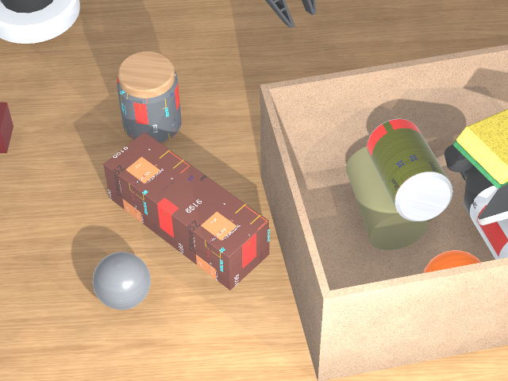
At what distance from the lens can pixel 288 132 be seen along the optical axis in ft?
4.53

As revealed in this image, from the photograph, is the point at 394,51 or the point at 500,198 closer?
the point at 500,198

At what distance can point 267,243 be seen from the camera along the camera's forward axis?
135.3 centimetres

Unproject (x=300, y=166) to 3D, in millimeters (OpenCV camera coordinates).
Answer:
(59, -31, 1436)

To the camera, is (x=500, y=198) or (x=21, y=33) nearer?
(x=500, y=198)

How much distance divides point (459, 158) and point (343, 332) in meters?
0.31

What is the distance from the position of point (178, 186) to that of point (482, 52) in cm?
39.3

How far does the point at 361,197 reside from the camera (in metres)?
1.36

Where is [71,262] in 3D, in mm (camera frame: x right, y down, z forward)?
(-219, 87, 1372)

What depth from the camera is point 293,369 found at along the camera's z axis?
127.9 cm

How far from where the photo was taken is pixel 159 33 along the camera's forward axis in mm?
1613

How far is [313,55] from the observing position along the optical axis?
1583 mm

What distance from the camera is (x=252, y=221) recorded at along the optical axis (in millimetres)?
1321

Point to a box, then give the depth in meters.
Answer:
(188, 209), 1.332 meters

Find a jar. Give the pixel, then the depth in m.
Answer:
[149,96], 1.412 m

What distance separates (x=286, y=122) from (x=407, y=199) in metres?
0.20

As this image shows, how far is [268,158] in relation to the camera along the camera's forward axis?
1.35 meters

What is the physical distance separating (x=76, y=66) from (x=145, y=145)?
0.24m
